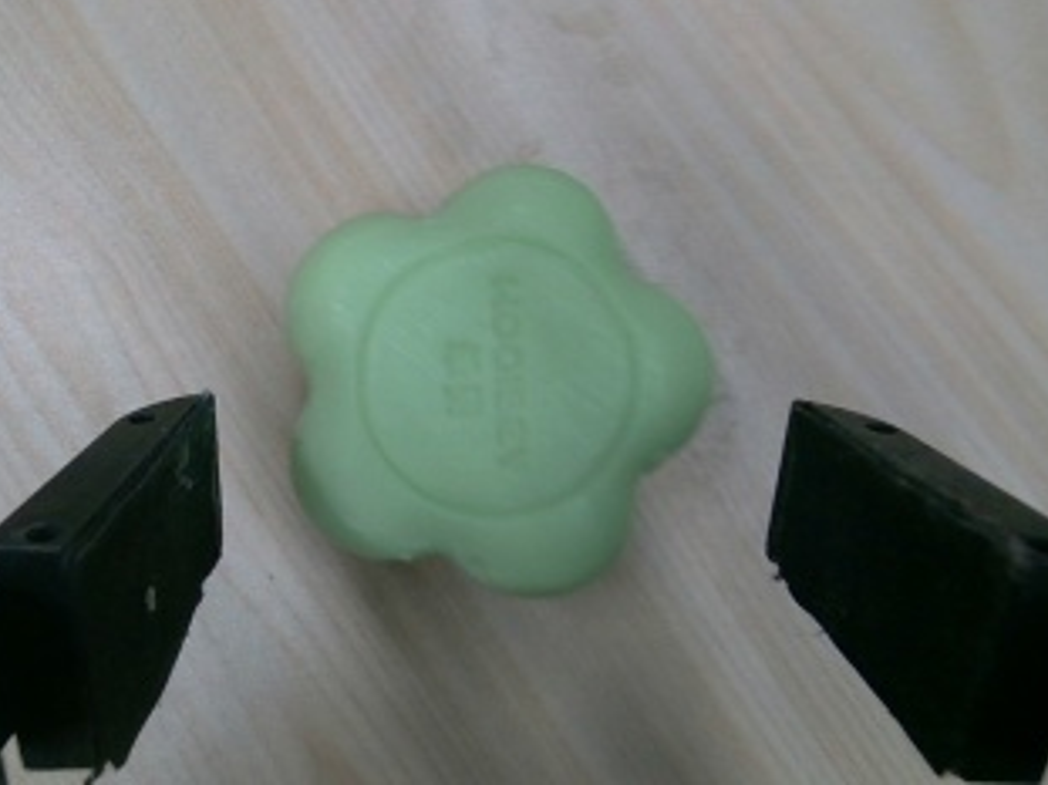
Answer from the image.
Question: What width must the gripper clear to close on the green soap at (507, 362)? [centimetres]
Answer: 5.7 cm

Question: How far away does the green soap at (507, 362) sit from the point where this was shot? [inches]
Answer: 4.0 in

